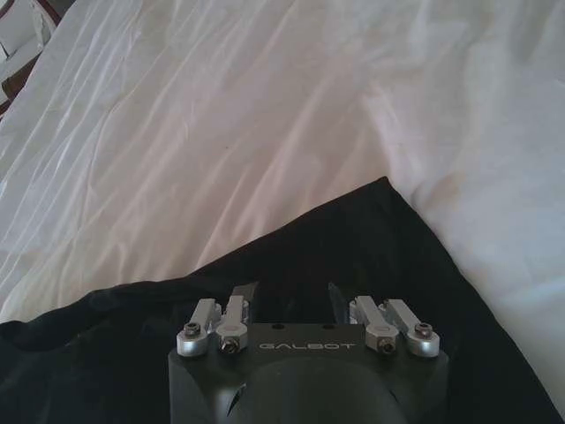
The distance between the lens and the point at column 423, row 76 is 290 millimetres.
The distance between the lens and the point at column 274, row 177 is 324 millimetres.
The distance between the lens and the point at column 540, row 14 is 252 millimetres.
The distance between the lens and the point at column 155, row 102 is 507 millimetres.
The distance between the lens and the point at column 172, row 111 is 467 millimetres.
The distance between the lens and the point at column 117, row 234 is 399 millimetres.
